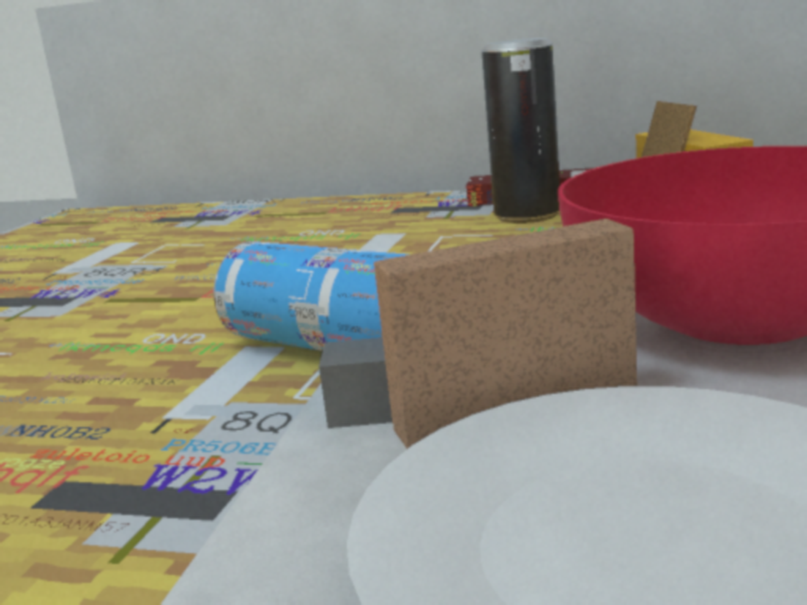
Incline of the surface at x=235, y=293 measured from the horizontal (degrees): 74
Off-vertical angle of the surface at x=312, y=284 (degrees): 37
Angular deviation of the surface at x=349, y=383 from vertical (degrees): 0
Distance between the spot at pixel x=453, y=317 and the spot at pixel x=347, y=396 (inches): 2.5
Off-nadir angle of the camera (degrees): 72
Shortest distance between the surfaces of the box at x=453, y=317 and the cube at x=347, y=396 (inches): 0.3
